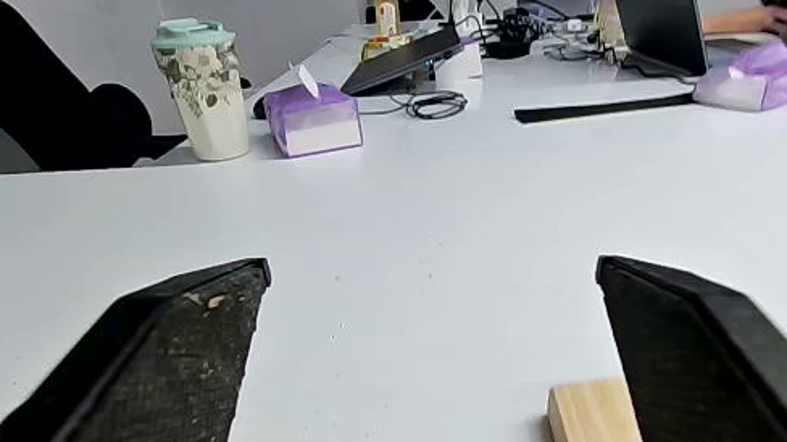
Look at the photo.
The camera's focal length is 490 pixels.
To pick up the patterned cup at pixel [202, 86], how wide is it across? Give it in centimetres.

Just about 7 cm.

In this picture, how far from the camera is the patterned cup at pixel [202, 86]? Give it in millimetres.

It's about 509 mm away.

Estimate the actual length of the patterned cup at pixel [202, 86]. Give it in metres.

Roughly 0.15 m at its longest.

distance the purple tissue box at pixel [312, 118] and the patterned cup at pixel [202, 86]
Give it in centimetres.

About 11 cm, straight-line.

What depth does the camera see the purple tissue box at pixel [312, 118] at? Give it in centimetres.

The camera is 55 cm from the purple tissue box at pixel [312, 118].

